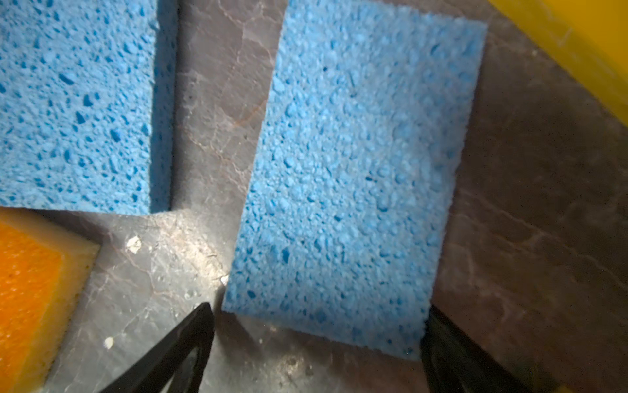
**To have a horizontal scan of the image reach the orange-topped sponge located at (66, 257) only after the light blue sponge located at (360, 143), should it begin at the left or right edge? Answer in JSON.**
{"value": "right"}

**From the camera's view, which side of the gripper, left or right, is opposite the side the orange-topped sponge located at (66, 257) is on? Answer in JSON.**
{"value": "right"}

